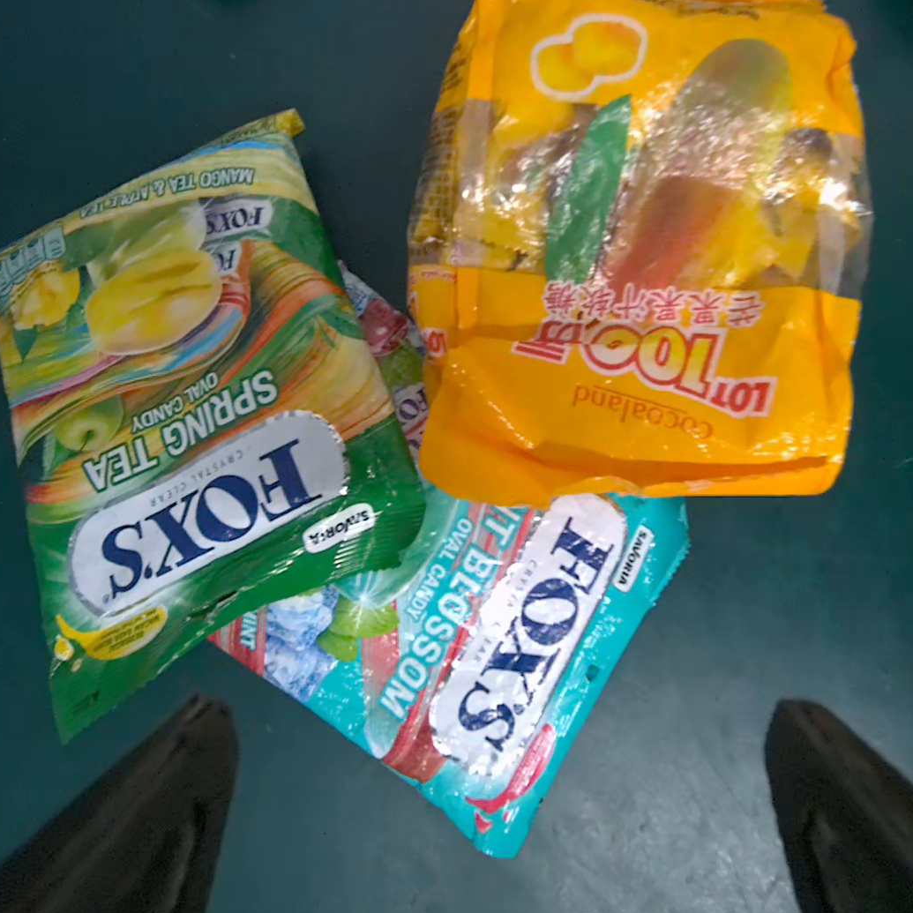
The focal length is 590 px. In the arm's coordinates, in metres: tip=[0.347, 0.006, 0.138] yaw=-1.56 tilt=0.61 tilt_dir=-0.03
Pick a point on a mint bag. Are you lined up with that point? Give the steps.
Mint bag: pixel (489, 666)
Where the gripper would land if lowered straight down: (493, 608)
Error right in the image ≈ -0.002 m
Error up in the image ≈ -0.018 m
Image right, in the arm's axes = (cos(yaw), sin(yaw)) = (cos(-1.56), sin(-1.56)) = (0.011, -1.000)
Image up, in the arm's axes = (-sin(yaw), cos(yaw)) = (1.000, 0.011)
Move = error right × image right + error up × image up = -0.002 × (0.011, -1.000) + (-0.018) × (1.000, 0.011) = (-0.018, 0.002) m
Target = tip + move = (0.347, 0.006) + (-0.018, 0.002) = (0.329, 0.008) m
Distance to move = √((-0.018)² + 0.002²) = 0.018 m
Lined up (within 0.02 m)? 0.018 < 0.02, so yes
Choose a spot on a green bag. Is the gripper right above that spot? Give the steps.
Green bag: pixel (197, 427)
Where the gripper would land if lowered straight down: (493, 608)
Error right in the image ≈ -0.096 m
Error up in the image ≈ 0.056 m
Image right, in the arm's axes = (cos(yaw), sin(yaw)) = (cos(-1.56), sin(-1.56)) = (0.011, -1.000)
Image up, in the arm's axes = (-sin(yaw), cos(yaw)) = (1.000, 0.011)
Move = error right × image right + error up × image up = -0.096 × (0.011, -1.000) + 0.056 × (1.000, 0.011) = (0.055, 0.097) m
Target = tip + move = (0.347, 0.006) + (0.055, 0.097) = (0.402, 0.103) m
Distance to move = √(0.055² + 0.097²) = 0.112 m
Lined up (within 0.02 m)? 0.112 ≥ 0.02, so no
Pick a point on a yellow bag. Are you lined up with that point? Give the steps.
Yellow bag: pixel (643, 254)
Where the gripper would land if lowered straight down: (493, 608)
Error right in the image ≈ 0.048 m
Error up in the image ≈ 0.107 m
Image right, in the arm's axes = (cos(yaw), sin(yaw)) = (cos(-1.56), sin(-1.56)) = (0.011, -1.000)
Image up, in the arm's axes = (-sin(yaw), cos(yaw)) = (1.000, 0.011)
Move = error right × image right + error up × image up = 0.048 × (0.011, -1.000) + 0.107 × (1.000, 0.011) = (0.108, -0.047) m
Target = tip + move = (0.347, 0.006) + (0.108, -0.047) = (0.455, -0.041) m
Distance to move = √(0.108² + (-0.047)²) = 0.118 m
Lined up (within 0.02 m)? 0.118 ≥ 0.02, so no
